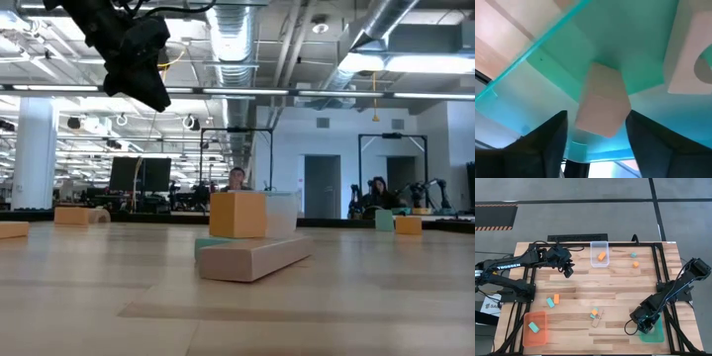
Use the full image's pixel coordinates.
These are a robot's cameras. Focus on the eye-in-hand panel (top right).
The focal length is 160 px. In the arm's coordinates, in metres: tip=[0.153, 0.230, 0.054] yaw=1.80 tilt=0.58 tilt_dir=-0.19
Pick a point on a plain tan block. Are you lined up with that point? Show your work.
Plain tan block: pixel (603, 103)
Going straight down, the gripper lands at: (597, 117)
Gap right in the image ≈ 0.003 m
Gap up in the image ≈ 0.016 m
Image right, in the arm's axes = (cos(yaw), sin(yaw)) = (cos(1.80), sin(1.80)) = (-0.227, 0.974)
Image up, in the arm's axes = (-sin(yaw), cos(yaw)) = (-0.974, -0.227)
Move = gap right × image right + gap up × image up = 0.003 × (-0.227, 0.974) + 0.016 × (-0.974, -0.227) = (-0.016, -0.001) m
New position = tip + move = (0.153, 0.230) + (-0.016, -0.001) = (0.137, 0.229) m
Distance to move = √((-0.016)² + (-0.001)²) = 0.016 m
Lined up (within 0.02 m)? 0.016 < 0.02, so yes
